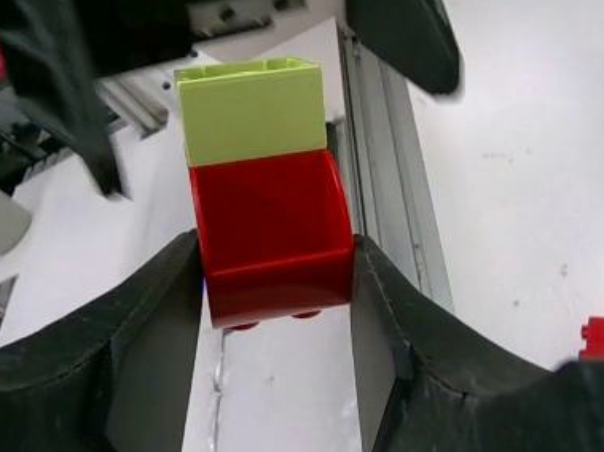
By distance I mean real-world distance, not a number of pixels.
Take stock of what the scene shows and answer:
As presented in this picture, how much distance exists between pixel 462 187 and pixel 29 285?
0.581m

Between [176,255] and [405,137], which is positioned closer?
[176,255]

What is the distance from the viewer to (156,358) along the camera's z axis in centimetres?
9.7

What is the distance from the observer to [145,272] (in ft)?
0.379

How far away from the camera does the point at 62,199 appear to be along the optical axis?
906 millimetres

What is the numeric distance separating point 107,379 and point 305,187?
0.234ft

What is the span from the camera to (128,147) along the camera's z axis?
89.1 cm

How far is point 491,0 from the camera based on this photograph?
2.121 feet

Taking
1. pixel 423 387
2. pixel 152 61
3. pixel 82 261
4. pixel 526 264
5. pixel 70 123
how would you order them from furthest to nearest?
pixel 82 261, pixel 526 264, pixel 152 61, pixel 70 123, pixel 423 387

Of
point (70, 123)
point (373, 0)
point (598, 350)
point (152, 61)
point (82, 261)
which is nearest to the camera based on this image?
point (70, 123)

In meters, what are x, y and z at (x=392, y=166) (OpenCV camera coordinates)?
(0.087, -0.058, 0.598)

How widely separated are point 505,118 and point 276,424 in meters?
0.322

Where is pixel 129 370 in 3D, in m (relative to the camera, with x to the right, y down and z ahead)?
(-0.022, 0.018, 0.082)

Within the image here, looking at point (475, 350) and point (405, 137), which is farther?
point (405, 137)

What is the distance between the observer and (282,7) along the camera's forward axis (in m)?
0.217

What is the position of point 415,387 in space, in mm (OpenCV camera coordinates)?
(11, 16, 64)

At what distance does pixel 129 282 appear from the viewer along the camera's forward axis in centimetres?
11.0

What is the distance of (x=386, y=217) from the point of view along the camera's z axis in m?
0.567

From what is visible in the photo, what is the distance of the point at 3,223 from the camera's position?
884 mm

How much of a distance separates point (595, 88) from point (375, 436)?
50.1cm

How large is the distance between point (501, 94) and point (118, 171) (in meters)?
0.492

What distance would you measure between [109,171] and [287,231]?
0.140 ft

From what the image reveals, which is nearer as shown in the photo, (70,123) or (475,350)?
(475,350)
